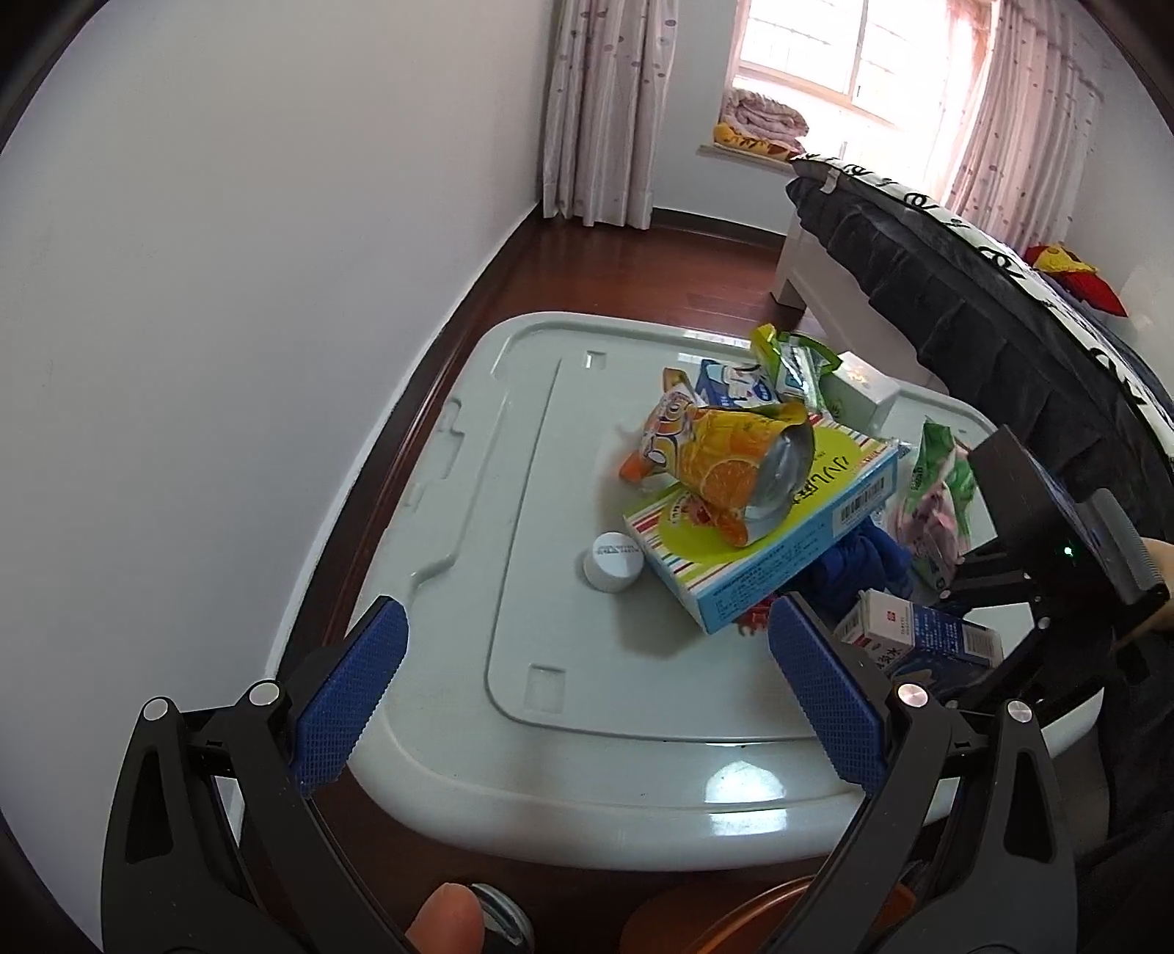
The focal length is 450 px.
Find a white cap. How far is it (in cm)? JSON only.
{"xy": [613, 561], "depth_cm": 24.4}
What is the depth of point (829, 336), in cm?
107.2
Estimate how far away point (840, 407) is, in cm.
32.9
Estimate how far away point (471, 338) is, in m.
1.087
